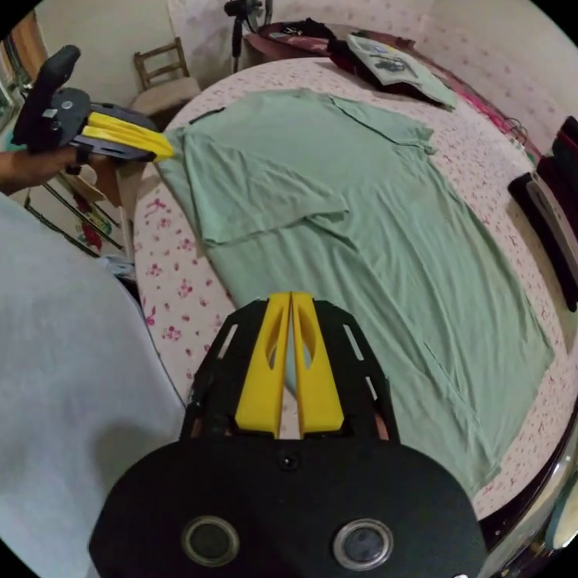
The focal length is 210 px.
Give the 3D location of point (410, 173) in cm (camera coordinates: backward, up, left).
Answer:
(-28.6, 18.7, -19.5)

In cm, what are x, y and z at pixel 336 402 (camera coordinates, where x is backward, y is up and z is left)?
(-6.3, -3.7, -1.6)

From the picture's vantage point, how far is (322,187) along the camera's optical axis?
25.4 centimetres

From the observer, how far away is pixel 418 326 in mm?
209

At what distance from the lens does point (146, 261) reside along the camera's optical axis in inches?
8.58

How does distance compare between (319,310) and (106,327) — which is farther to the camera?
(106,327)

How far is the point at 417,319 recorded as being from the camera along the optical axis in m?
0.212

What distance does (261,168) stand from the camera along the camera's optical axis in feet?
0.871

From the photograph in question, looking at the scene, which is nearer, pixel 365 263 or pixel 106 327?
pixel 106 327

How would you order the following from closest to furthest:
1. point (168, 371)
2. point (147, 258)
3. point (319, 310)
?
point (319, 310)
point (168, 371)
point (147, 258)

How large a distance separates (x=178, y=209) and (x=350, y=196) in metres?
0.220

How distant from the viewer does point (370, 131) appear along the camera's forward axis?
0.316 m

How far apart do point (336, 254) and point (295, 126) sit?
0.820 feet

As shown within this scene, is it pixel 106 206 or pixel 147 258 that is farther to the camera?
pixel 106 206

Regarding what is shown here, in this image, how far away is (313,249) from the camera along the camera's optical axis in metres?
0.231

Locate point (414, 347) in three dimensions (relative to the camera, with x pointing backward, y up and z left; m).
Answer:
(-0.202, -0.061, -0.134)

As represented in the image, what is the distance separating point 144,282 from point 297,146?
0.924 ft

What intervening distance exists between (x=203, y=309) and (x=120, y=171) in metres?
1.891

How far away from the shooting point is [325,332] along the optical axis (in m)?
0.089

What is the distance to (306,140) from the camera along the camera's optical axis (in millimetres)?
292

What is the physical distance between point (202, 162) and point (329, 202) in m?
0.191

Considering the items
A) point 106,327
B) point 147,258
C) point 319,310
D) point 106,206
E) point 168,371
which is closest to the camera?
point 319,310

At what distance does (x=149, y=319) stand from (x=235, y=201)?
168 mm
